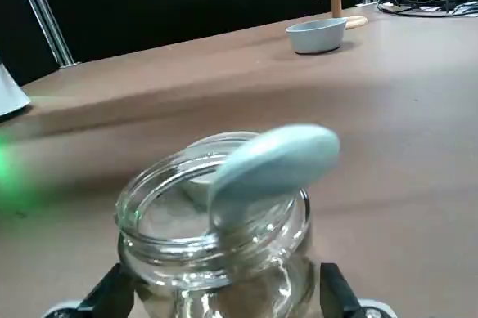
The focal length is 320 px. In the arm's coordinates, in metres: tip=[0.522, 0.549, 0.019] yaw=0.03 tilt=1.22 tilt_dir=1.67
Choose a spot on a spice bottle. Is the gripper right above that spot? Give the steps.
Spice bottle: pixel (214, 281)
Spot straight below the gripper: (229, 266)
Gap right in the image ~ 0.000 m
Gap up in the image ~ -0.028 m
Image right, in the arm's axes = (cos(yaw), sin(yaw)) = (cos(0.03), sin(0.03)) = (1.000, 0.030)
Image up, in the arm's axes = (-sin(yaw), cos(yaw)) = (-0.030, 1.000)
Move = gap right * image right + gap up * image up = 0.000 * (1.000, 0.030) + (-0.028) * (-0.030, 1.000) = (0.001, -0.028) m
New position = tip + move = (0.522, 0.549) + (0.001, -0.028) = (0.523, 0.521) m
Distance to move = sqrt(0.001**2 + (-0.028)**2) = 0.028 m
Lined up (within 0.02 m)? 0.028 >= 0.02, so no
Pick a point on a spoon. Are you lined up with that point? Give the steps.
Spoon: pixel (271, 163)
Spot straight below the gripper: (229, 266)
Gap right in the image ~ 0.029 m
Gap up in the image ~ -0.005 m (as if seen from straight overhead; perspective puts the point's pixel above the landing spot)
Image right, in the arm's axes = (cos(yaw), sin(yaw)) = (cos(0.03), sin(0.03)) = (1.000, 0.030)
Image up, in the arm's axes = (-sin(yaw), cos(yaw)) = (-0.030, 1.000)
Move = gap right * image right + gap up * image up = 0.029 * (1.000, 0.030) + (-0.005) * (-0.030, 1.000) = (0.029, -0.004) m
New position = tip + move = (0.522, 0.549) + (0.029, -0.004) = (0.551, 0.545) m
Distance to move = sqrt(0.029**2 + (-0.004)**2) = 0.029 m
Lined up (within 0.02 m)? 0.029 >= 0.02, so no
